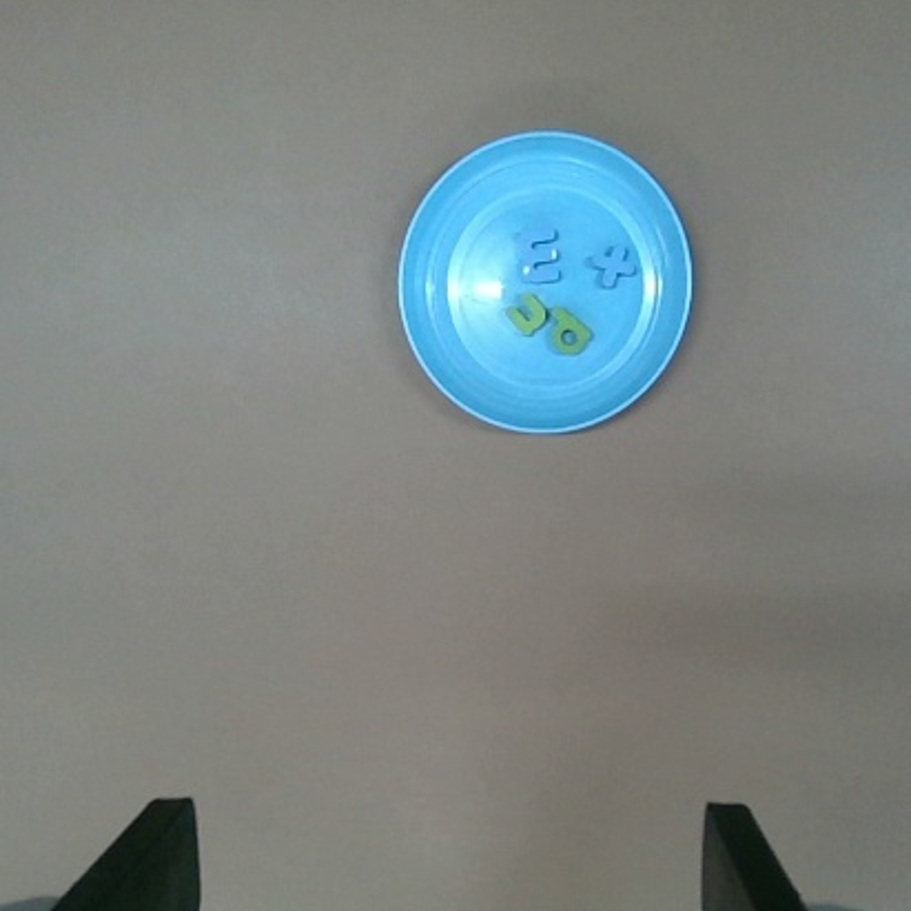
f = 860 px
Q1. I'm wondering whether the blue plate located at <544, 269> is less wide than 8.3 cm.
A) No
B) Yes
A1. A)

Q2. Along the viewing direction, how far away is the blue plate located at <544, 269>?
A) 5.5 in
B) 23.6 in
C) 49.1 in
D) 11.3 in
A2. B)

